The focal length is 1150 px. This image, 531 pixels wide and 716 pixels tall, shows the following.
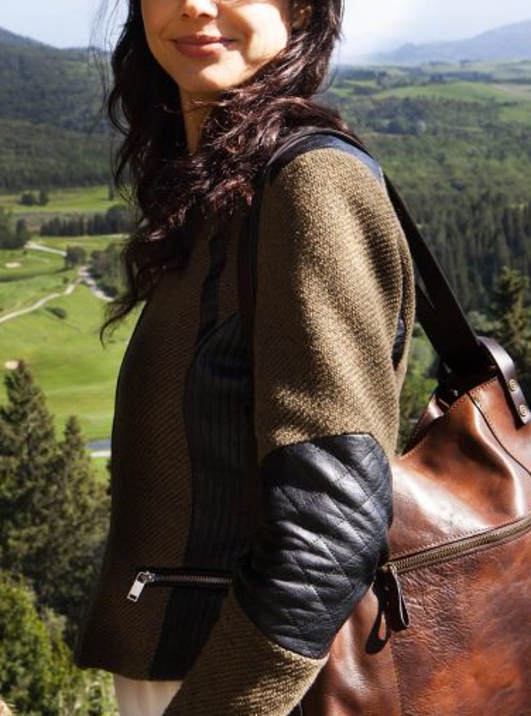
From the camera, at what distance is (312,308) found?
1039 millimetres

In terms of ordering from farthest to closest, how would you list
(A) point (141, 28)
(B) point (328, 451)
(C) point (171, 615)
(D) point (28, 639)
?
(D) point (28, 639), (A) point (141, 28), (C) point (171, 615), (B) point (328, 451)

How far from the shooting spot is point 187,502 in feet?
3.99

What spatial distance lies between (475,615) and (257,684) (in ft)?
0.94

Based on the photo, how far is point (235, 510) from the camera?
118 cm

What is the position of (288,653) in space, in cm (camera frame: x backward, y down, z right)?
(-103, 27, 2)

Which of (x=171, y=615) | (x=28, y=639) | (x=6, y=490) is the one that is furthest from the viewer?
(x=6, y=490)

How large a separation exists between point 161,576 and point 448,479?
33 cm

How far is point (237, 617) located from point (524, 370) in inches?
961

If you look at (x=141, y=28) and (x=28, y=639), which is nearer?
(x=141, y=28)

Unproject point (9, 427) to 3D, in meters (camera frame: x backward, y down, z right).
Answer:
(-35.33, 2.14, -7.92)

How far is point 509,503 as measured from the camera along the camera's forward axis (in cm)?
127

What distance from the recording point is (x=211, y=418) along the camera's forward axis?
116cm

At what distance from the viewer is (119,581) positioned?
4.28ft

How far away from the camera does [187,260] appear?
127 centimetres

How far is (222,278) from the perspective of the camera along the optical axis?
117 centimetres

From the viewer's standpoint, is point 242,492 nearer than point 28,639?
Yes

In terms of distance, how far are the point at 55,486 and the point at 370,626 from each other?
35.5 metres

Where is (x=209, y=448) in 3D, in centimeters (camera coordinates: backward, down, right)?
(-118, 9, -6)

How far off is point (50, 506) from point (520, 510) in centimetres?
3541

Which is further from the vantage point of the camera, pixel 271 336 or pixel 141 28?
pixel 141 28

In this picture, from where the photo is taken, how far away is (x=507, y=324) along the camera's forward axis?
992 inches

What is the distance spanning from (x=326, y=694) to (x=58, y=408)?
2872 inches
